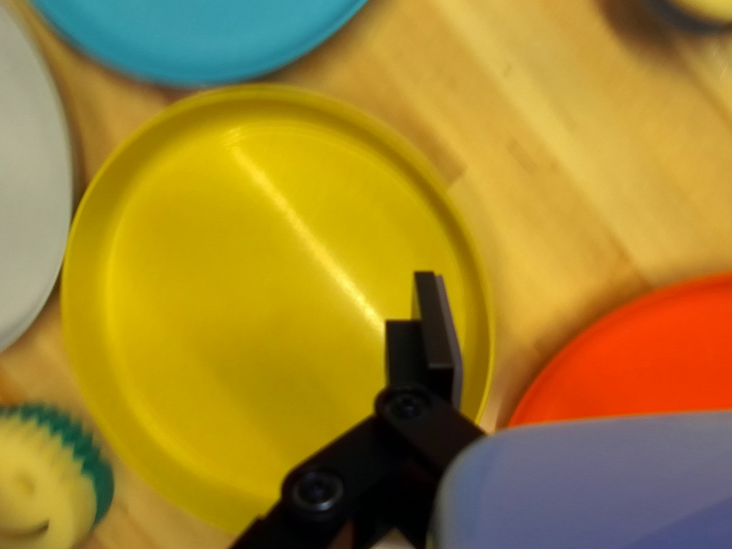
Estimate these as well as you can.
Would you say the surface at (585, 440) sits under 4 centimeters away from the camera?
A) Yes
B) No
B

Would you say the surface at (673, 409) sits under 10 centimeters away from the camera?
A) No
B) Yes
A

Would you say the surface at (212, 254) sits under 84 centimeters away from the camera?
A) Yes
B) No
A

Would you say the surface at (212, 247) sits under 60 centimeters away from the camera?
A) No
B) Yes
B

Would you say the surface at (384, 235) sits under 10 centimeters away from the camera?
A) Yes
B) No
B

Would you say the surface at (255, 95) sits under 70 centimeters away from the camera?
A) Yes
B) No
A

